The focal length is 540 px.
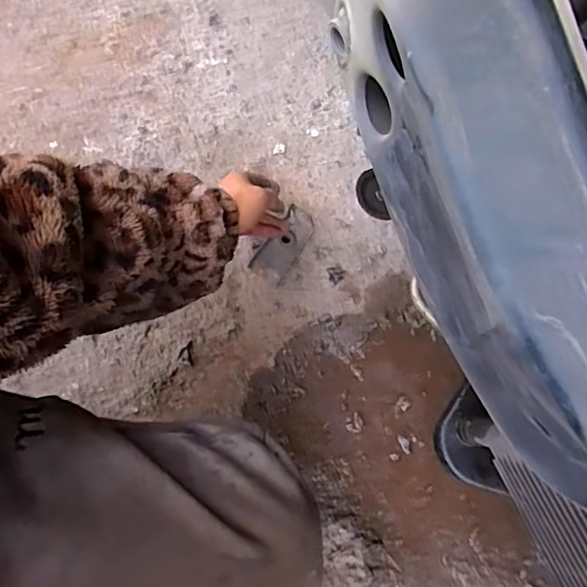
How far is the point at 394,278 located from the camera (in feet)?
2.344

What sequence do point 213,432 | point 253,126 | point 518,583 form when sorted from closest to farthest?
point 213,432
point 518,583
point 253,126

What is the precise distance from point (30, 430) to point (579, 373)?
1.130 ft

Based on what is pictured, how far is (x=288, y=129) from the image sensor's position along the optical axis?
30.00 inches

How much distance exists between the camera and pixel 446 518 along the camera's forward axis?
66.7 centimetres

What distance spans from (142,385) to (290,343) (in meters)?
0.192

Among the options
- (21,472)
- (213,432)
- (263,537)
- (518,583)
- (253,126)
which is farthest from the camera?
(253,126)

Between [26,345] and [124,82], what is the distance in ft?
1.993

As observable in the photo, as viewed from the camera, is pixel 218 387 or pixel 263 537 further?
pixel 218 387

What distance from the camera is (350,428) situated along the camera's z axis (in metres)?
0.685

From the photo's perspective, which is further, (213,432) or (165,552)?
(213,432)

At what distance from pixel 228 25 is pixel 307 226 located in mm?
356

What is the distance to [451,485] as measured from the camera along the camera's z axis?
26.40 inches

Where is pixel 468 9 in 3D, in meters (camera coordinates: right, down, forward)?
(0.064, -0.103, 0.187)

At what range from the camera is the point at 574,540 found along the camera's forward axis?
1.122 ft

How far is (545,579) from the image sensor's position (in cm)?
65.3

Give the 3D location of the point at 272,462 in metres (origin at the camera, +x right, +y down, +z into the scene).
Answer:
(-0.018, 0.137, 0.454)

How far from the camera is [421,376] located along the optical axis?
690 mm

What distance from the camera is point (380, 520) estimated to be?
663 millimetres

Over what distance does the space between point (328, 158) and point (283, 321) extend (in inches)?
9.50

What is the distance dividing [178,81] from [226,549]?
647 mm

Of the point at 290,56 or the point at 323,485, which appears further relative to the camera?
the point at 290,56

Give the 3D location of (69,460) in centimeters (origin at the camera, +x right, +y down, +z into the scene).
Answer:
(-14.9, 10.9, 36.5)
